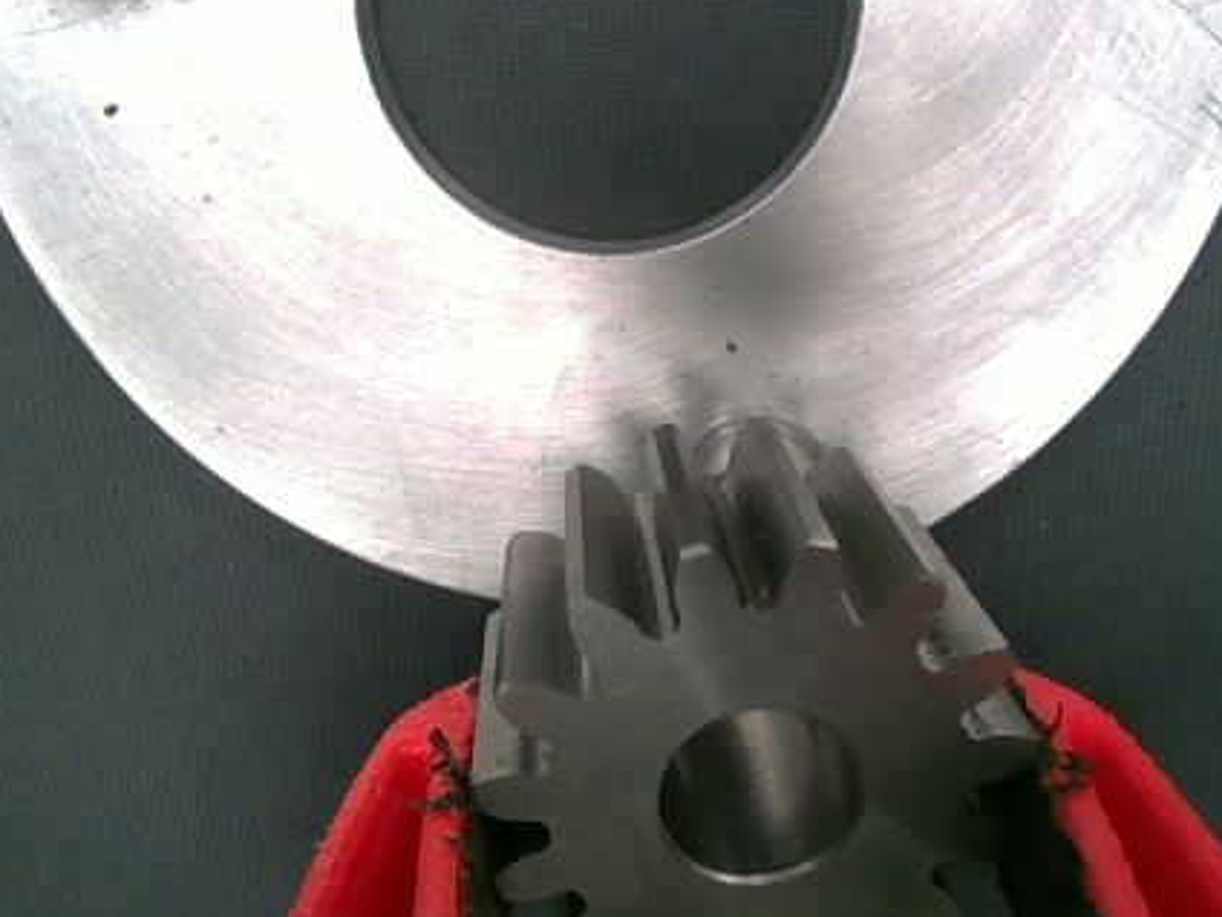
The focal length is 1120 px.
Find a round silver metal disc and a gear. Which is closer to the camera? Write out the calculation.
Round silver metal disc: at (387, 364), depth ≈ 12.4 cm
Gear: at (745, 705), depth ≈ 7.9 cm
Depths: 7.9 < 12.4
Closer: gear
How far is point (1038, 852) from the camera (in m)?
0.079
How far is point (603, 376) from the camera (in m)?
0.124
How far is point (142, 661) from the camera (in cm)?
14.4
